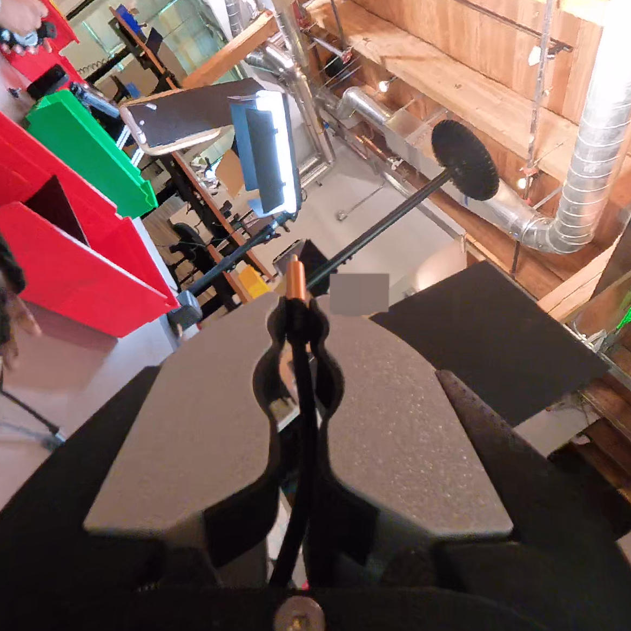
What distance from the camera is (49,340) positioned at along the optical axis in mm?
478

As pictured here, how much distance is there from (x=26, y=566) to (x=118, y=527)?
12 mm

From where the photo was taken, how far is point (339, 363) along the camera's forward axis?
9.7cm

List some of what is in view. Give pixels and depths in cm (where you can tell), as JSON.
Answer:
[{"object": "green bin", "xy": [94, 149], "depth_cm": 91.2}, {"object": "lamp", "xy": [266, 149], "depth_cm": 100.9}, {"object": "black usb-c cable", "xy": [302, 413]}]

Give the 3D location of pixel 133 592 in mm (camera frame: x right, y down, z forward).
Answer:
(-24, 36, 55)

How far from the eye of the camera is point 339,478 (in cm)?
7.1

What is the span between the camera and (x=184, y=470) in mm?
71

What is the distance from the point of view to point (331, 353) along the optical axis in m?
0.100

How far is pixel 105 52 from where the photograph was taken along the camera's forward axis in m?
4.734

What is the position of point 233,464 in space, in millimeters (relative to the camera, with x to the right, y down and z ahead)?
(-14, 25, 72)

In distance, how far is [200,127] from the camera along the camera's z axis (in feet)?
4.152

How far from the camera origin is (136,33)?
414.6 cm
